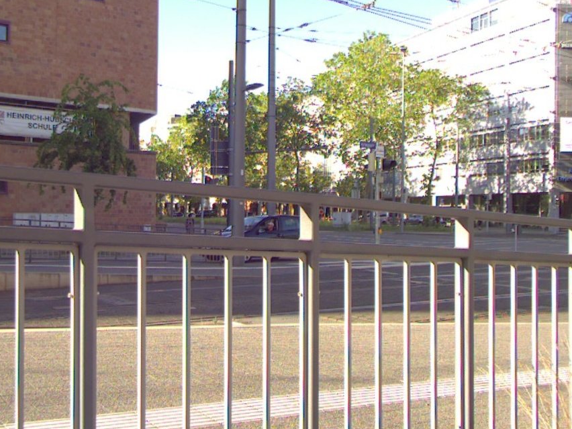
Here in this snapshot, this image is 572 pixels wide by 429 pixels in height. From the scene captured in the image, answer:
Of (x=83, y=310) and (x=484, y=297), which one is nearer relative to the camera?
(x=83, y=310)

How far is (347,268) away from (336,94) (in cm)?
5823

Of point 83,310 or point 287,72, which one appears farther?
point 287,72

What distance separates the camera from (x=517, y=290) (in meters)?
12.5

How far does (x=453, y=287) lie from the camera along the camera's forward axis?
12.8m

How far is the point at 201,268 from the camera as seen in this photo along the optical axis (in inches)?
553

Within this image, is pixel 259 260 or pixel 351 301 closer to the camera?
pixel 351 301

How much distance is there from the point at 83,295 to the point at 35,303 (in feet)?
3.67

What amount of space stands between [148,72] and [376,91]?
38.9 meters

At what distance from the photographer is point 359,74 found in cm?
6640

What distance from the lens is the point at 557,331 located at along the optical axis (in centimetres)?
700

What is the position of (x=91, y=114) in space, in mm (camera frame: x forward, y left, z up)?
(25106, 7633, 3788)

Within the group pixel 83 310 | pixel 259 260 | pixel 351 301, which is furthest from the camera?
pixel 259 260

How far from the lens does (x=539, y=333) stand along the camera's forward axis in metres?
6.69

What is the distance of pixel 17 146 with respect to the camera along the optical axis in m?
28.9

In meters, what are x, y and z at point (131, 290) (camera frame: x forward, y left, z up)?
(10.73, 2.56, -1.21)

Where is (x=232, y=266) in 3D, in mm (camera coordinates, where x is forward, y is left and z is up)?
(15312, 1269, -1154)

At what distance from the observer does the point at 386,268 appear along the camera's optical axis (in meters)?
16.5

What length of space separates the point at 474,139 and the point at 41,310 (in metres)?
77.4

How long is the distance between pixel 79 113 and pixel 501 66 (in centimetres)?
6144

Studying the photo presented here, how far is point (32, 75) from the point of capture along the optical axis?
2931cm

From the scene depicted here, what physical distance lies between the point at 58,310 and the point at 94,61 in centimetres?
2551

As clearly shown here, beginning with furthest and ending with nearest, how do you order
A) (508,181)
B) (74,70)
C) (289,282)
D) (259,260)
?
(508,181), (74,70), (259,260), (289,282)
